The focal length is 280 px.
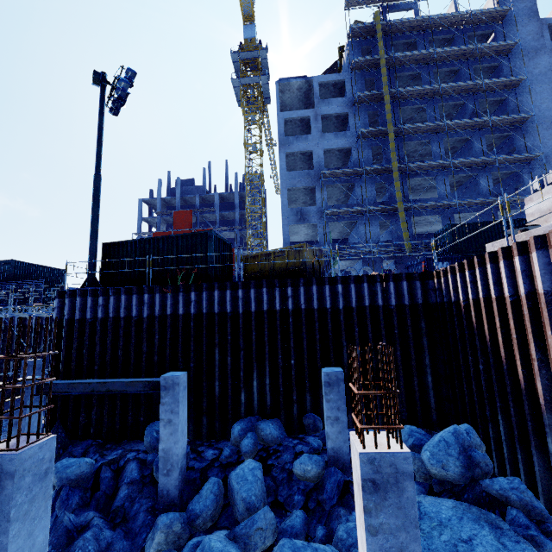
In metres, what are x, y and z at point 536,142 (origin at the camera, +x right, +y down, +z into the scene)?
(25.66, -13.10, 27.14)

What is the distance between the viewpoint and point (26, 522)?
3.69 metres

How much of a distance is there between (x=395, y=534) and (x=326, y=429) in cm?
517

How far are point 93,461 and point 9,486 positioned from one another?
735 centimetres

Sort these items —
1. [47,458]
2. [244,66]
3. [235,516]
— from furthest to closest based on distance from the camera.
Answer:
1. [244,66]
2. [235,516]
3. [47,458]

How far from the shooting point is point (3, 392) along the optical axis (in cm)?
383

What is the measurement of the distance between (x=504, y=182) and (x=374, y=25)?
70.8 feet

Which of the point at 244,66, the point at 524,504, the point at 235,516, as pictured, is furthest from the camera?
the point at 244,66

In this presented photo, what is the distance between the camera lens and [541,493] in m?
6.30

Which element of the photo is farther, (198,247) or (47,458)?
(198,247)

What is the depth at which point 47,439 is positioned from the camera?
4.06 m

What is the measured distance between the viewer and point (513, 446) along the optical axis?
23.7 ft

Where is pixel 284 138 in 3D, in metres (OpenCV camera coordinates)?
(0.87, -14.67, 29.44)

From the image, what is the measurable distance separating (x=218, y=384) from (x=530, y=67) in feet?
138

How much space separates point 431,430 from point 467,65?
36.5 metres

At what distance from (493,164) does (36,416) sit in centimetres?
3733

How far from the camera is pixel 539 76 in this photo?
92.3 feet

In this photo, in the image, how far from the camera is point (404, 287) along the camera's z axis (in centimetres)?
1074

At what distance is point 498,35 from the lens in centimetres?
2917

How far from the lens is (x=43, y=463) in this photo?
398 cm

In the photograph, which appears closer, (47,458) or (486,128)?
(47,458)

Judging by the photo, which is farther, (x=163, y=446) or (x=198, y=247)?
(x=198, y=247)

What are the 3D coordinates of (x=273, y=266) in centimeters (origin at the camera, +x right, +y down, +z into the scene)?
(-10, -47, 1309)
